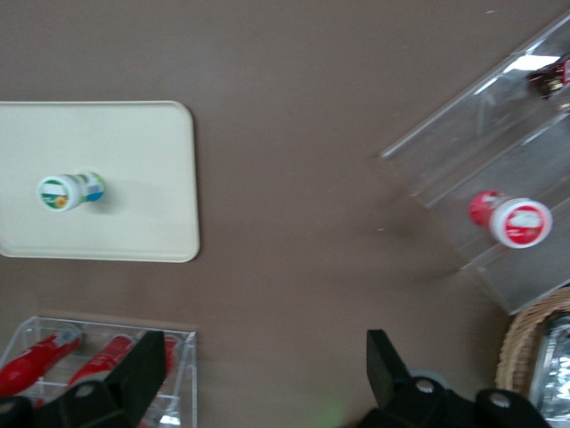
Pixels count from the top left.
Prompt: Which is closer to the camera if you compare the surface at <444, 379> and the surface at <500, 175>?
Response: Looks like the surface at <500, 175>.

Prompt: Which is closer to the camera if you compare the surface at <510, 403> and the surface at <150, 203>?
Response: Looks like the surface at <510, 403>.

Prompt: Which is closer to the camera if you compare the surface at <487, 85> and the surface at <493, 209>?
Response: Looks like the surface at <493, 209>.

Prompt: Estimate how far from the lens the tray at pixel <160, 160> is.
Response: Roughly 0.562 meters.

